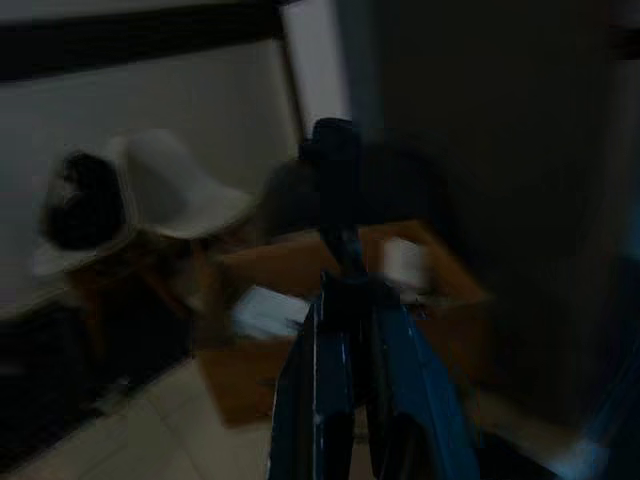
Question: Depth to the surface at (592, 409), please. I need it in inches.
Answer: I'd estimate 34.0 in.

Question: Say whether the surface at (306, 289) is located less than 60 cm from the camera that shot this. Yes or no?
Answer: No

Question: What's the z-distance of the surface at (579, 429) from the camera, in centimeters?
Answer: Roughly 90.1 cm.

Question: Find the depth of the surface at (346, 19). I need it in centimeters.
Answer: Estimated at 84.5 cm.

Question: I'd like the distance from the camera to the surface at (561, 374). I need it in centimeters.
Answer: It's about 88.0 cm away.

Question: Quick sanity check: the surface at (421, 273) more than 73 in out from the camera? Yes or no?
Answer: No

